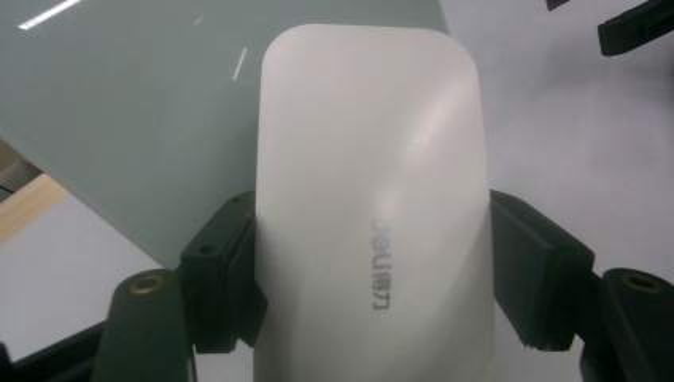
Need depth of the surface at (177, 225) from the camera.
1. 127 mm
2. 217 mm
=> 1
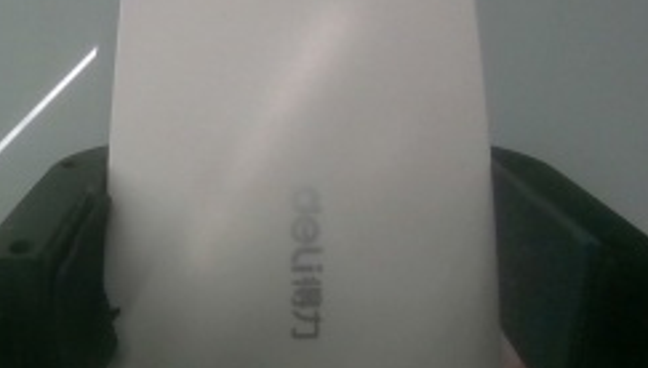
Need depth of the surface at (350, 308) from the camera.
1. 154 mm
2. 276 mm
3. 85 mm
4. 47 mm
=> 3
